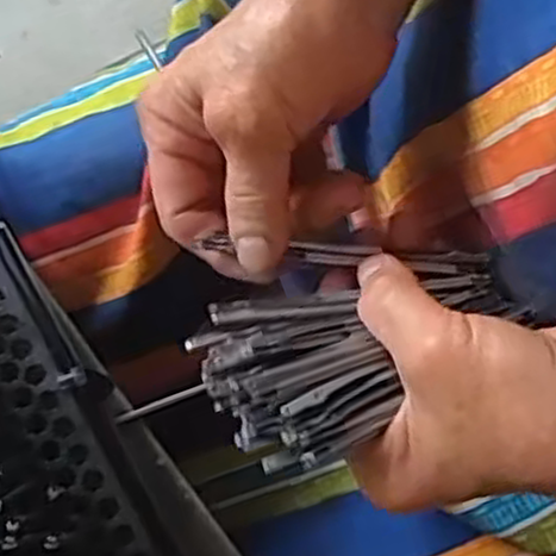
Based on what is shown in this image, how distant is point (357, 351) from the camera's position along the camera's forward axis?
30.8cm

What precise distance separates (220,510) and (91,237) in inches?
8.31

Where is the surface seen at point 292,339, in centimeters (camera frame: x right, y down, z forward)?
(0.5, 2.1, 31.1)

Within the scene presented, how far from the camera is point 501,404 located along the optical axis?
10.89 inches

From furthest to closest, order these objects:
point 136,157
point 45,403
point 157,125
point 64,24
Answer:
1. point 64,24
2. point 136,157
3. point 45,403
4. point 157,125

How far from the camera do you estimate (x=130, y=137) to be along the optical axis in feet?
1.57

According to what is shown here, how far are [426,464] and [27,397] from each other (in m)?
0.17

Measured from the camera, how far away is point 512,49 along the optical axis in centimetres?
29.9

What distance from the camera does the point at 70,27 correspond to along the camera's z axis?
3.366 ft

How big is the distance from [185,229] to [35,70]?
75.4 centimetres

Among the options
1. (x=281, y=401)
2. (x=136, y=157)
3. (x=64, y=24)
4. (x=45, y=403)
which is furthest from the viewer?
(x=64, y=24)

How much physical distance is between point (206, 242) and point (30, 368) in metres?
0.10

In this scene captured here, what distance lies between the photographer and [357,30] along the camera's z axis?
0.31 m

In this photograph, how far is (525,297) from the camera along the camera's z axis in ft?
1.09

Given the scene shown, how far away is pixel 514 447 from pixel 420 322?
0.05 meters

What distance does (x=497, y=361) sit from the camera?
280mm

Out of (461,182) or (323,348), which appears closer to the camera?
(323,348)

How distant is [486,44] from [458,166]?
4.9 cm

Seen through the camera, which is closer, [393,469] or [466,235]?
[393,469]

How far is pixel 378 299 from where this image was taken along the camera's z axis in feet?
1.00

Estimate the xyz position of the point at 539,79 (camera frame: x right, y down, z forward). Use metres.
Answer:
(0.084, -0.064, 0.286)

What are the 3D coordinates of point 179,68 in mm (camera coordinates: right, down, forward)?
(-36, -76, 321)

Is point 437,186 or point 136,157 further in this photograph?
point 136,157
